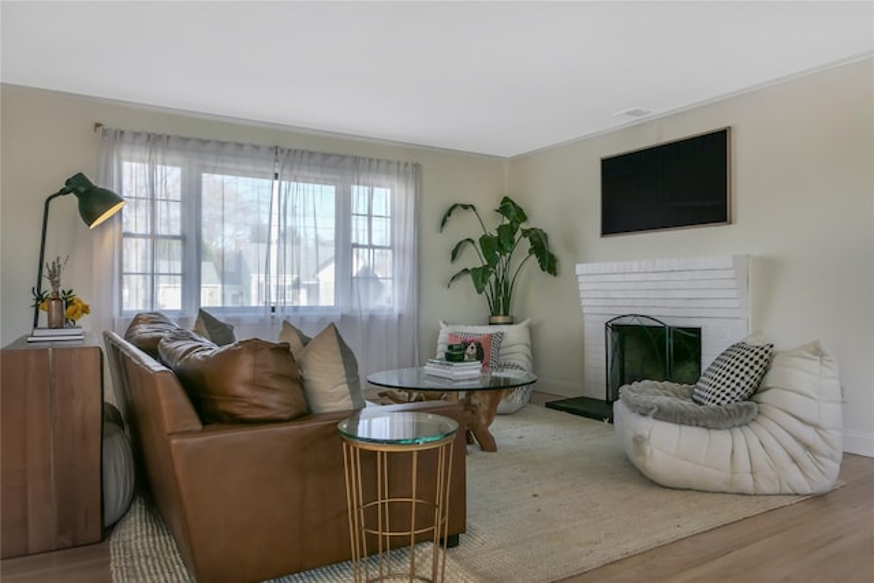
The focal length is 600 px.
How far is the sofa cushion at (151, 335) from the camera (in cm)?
311.1
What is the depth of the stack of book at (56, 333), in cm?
272.3
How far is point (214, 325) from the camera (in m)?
3.387
